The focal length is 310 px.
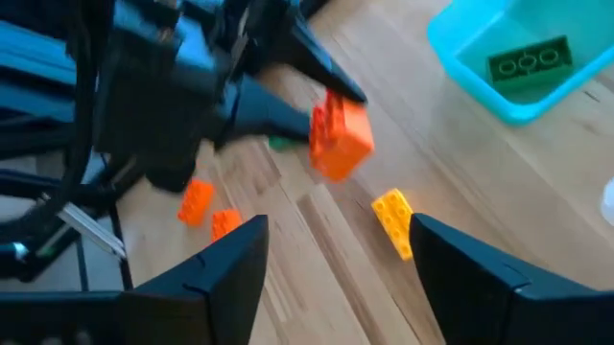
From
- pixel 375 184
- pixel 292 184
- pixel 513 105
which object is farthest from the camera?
pixel 292 184

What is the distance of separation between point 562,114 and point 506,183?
8.0cm

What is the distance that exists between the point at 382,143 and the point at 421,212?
0.089m

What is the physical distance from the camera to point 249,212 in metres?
0.420

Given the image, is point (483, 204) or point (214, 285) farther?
point (483, 204)

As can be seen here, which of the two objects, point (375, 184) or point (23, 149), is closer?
point (375, 184)

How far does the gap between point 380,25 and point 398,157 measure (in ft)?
0.590

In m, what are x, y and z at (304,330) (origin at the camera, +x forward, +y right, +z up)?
(0.346, -0.010, -0.175)

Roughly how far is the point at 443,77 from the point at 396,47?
0.073m

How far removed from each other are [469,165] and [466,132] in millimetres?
35

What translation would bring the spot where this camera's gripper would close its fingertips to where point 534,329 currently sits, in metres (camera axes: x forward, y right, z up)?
(-0.055, 0.028, -0.009)

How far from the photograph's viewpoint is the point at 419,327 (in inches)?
11.61

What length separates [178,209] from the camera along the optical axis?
485 millimetres

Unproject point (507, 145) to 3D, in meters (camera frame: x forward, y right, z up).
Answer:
(0.297, 0.186, 0.027)

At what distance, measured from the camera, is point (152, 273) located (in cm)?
48.2

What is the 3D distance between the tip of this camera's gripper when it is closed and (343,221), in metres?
0.250

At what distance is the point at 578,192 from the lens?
264 mm

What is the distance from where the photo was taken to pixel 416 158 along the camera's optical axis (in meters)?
0.334

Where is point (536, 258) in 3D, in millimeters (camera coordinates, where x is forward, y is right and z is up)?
(266, 193, -73)

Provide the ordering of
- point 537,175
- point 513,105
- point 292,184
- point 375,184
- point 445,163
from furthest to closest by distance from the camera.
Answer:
1. point 292,184
2. point 375,184
3. point 445,163
4. point 537,175
5. point 513,105

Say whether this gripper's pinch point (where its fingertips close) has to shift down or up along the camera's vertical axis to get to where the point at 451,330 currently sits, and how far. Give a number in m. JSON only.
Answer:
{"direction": "down", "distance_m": 0.023}

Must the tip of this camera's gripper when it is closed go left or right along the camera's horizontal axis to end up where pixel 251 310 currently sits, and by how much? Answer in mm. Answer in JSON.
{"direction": "left", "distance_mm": 28}

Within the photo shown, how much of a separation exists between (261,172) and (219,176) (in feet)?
0.254

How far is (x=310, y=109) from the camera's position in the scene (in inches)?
16.29

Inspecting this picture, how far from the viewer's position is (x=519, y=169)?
0.288 metres

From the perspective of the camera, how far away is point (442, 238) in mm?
84

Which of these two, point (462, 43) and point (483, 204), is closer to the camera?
point (483, 204)
